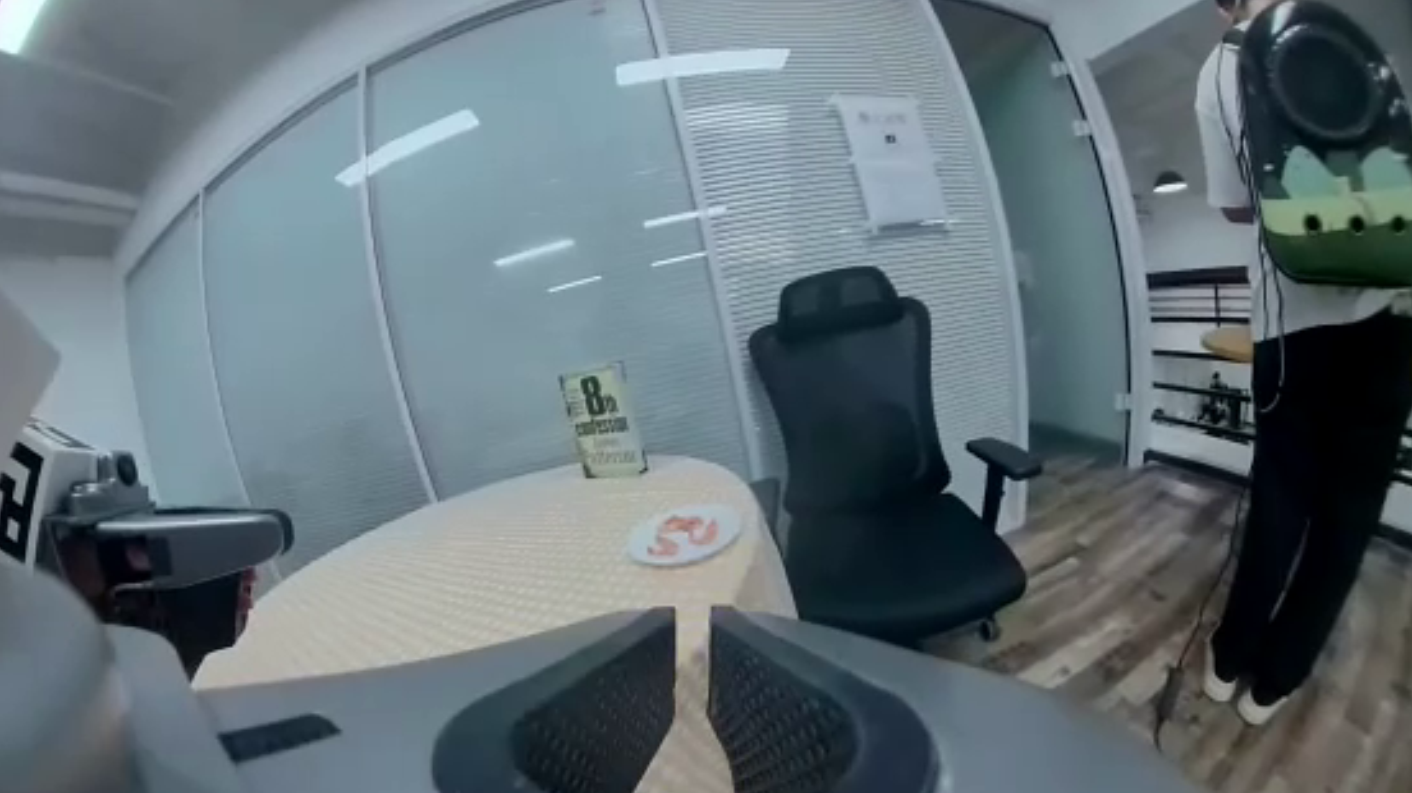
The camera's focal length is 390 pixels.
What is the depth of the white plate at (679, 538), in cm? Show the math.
Physical size ≈ 15.2 cm
Edges: (629, 541), (741, 531)
Apparent size = sqrt((741 - 629)^2 + (541 - 531)^2) = 112 px
Distance from the camera = focal length * physical size / apparent size = 390 * 15.2 / 112 = 52.9 cm
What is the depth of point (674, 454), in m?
1.209
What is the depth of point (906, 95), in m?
1.031
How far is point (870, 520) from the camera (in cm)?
96.9
